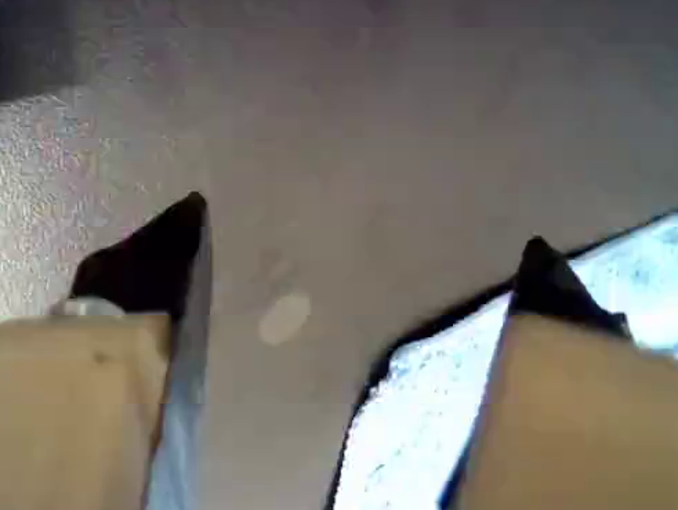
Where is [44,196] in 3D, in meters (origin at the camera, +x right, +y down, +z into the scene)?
(-0.037, -0.007, 0.090)

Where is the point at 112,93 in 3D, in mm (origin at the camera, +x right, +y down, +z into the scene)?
(-28, -20, 88)

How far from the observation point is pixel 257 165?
10.9 centimetres

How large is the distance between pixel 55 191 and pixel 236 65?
0.03 m

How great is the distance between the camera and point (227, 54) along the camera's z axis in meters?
0.10

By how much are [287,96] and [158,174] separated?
0.88 inches

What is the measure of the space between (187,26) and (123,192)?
0.076ft

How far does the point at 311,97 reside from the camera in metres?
0.11

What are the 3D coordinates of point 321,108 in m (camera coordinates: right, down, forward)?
(-0.003, -0.022, 0.111)

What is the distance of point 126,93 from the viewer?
0.293 ft

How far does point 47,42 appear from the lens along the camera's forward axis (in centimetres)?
8.0

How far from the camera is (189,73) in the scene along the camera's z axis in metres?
0.09

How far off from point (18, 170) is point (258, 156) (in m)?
0.04

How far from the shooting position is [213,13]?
0.299ft

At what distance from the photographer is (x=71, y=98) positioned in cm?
8.5

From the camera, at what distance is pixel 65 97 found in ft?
0.28
